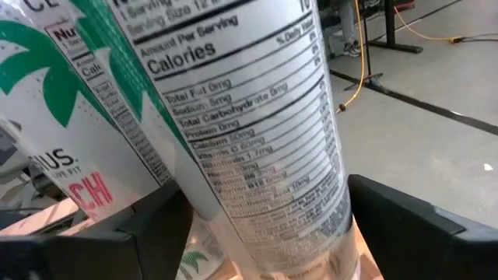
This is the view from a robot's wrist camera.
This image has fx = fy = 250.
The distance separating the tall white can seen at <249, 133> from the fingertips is 5.1 centimeters.
